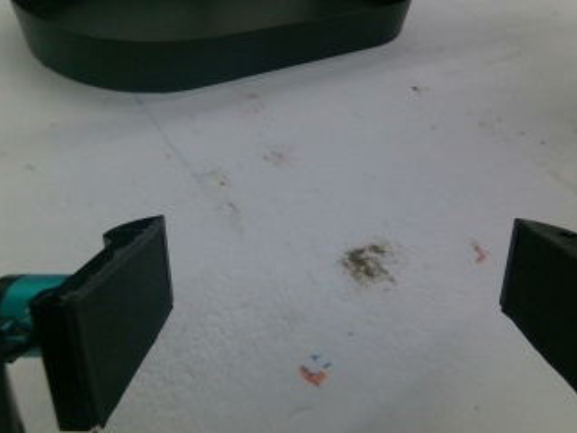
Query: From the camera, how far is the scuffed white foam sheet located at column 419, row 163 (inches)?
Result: 8.5 inches
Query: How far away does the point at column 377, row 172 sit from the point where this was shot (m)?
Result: 0.207 meters
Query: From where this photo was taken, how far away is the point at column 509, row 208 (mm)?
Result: 202 millimeters
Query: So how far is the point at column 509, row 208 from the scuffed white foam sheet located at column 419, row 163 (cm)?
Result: 5.2 centimeters
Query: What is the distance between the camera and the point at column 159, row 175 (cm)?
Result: 18.5 centimeters
